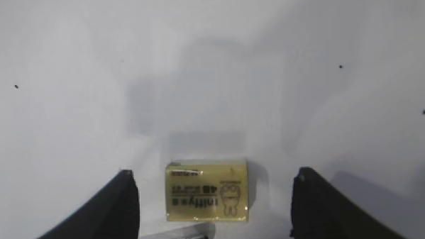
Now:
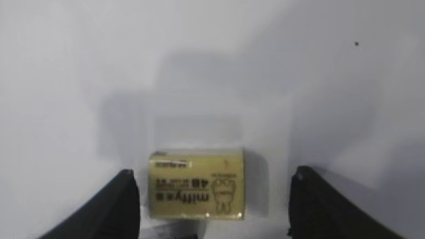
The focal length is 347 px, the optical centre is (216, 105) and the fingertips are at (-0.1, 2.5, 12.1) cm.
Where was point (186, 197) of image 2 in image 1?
[198, 202]
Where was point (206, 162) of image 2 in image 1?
[215, 170]
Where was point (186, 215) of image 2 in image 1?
[198, 218]
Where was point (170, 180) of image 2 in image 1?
[184, 187]
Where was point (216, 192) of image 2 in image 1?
[224, 197]
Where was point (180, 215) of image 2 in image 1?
[193, 219]
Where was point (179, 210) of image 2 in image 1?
[192, 214]
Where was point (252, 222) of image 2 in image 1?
[256, 225]
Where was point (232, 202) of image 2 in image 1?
[238, 206]
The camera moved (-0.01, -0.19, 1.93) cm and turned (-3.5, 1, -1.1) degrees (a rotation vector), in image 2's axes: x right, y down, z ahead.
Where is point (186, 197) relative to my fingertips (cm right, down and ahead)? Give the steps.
Same point in image 1: (198, 202)
Lens distortion: small
Without the rotation = (198, 202) rotated by (3.5, -1, 1.1) degrees = (191, 179)
Disparity in y = 179 - 197 = -18 px
Pixels from centre = 179 - 105 = 74 px
Depth = (focal length * move down - pixels from centre * move ahead) / disparity = (347 * (-0.19) - 74 * 1.93) / (-18) = (-65.93 - 142.82) / (-18) = -208.75 / (-18) = 11.6 cm
Right of the camera = (x - centre x) * depth / focal length = (186 - 216) * 11.6 / 347 = -1.0 cm
Down from the camera = (y - centre y) * depth / focal length = (197 - 105) * 11.6 / 347 = 3.1 cm
Offset = (right, down, depth) - fingertips = (-1.0, 3.1, 11.6) - (-0.1, 2.5, 12.1) = (-0.9, 0.6, -0.5) cm
Between the fingers? yes
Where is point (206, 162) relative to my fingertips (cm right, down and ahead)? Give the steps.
Same point in image 1: (215, 170)
Lens distortion: small
Without the rotation = (215, 170) rotated by (3.5, -1, 1.1) degrees = (208, 148)
Disparity in y = 148 - 162 = -14 px
Pixels from centre = 148 - 105 = 43 px
Depth = (focal length * move down - pixels from centre * move ahead) / disparity = (347 * (-0.19) - 43 * 1.93) / (-14) = (-65.93 - 82.99) / (-14) = -148.92 / (-14) = 10.6 cm
Right of the camera = (x - centre x) * depth / focal length = (206 - 216) * 10.6 / 347 = -0.3 cm
Down from the camera = (y - centre y) * depth / focal length = (162 - 105) * 10.6 / 347 = 1.7 cm
Offset = (right, down, depth) - fingertips = (-0.3, 1.7, 10.6) - (-0.1, 2.5, 12.1) = (-0.2, -0.8, -1.5) cm
Between the fingers? maybe
